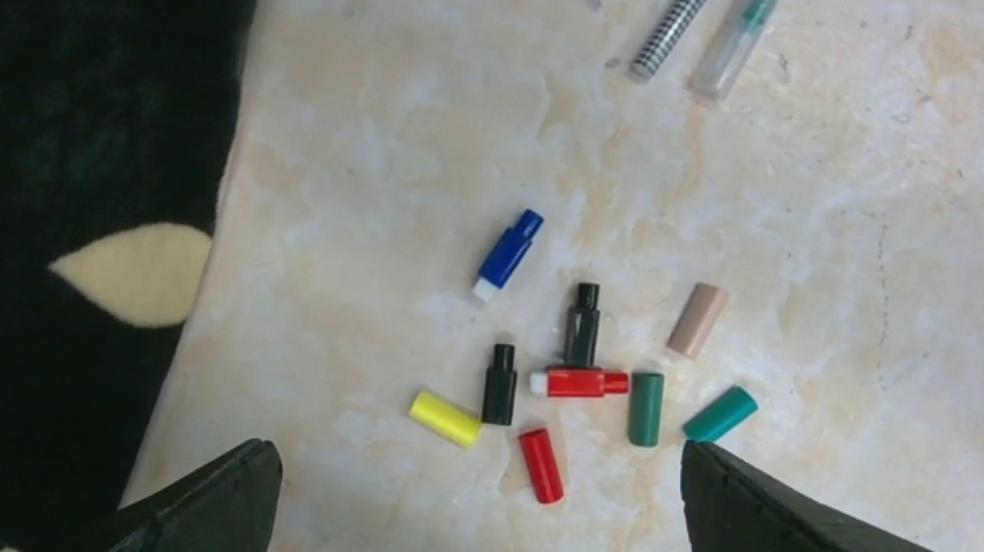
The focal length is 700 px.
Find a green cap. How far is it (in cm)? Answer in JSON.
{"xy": [645, 380], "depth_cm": 29.0}
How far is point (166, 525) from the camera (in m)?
0.097
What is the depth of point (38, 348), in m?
0.231
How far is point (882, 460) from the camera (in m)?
0.297
